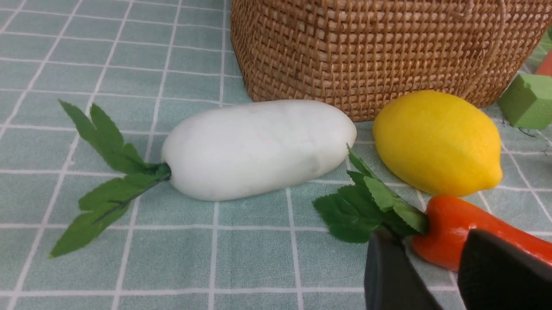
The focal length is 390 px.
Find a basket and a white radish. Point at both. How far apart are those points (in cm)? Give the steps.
Basket: pixel (366, 51), depth ≈ 27.5 cm
White radish: pixel (258, 148), depth ≈ 22.8 cm
Gap across the image ≈ 10.1 cm
Depth gap = 27.5 − 22.8 = 4.7 cm
Total distance = √(gap across the image² + depth gap²) = √(10.1² + 4.7²) = 11.1 cm
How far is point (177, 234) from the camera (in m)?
0.226
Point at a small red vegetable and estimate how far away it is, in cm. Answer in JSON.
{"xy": [457, 224], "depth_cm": 21.6}
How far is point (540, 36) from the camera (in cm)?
31.9
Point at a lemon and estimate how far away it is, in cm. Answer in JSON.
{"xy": [437, 142], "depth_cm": 24.6}
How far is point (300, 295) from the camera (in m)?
0.212
